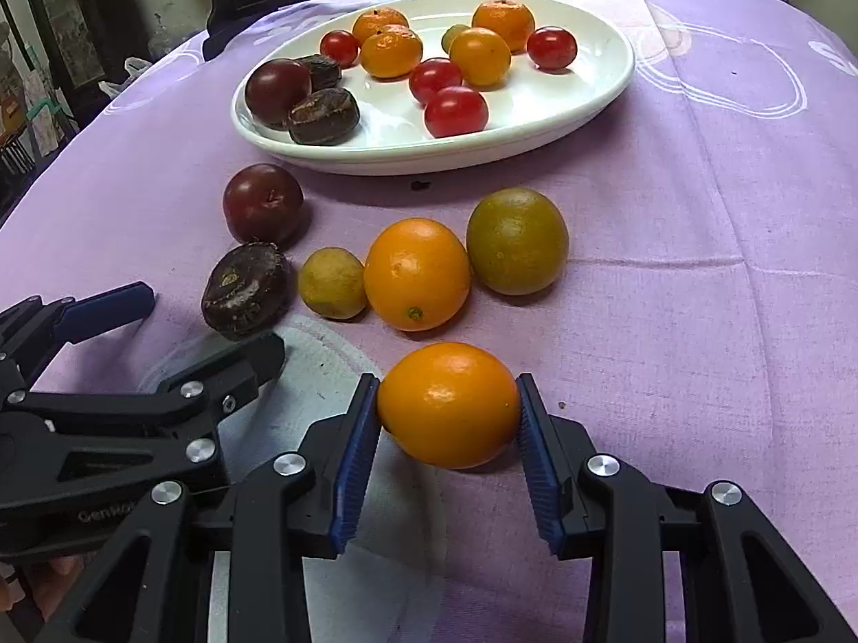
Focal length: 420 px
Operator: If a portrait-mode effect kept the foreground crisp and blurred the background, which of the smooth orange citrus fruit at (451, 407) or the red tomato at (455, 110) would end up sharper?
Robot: the smooth orange citrus fruit
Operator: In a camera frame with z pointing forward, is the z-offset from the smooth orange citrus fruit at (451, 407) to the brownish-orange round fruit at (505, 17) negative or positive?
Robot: positive
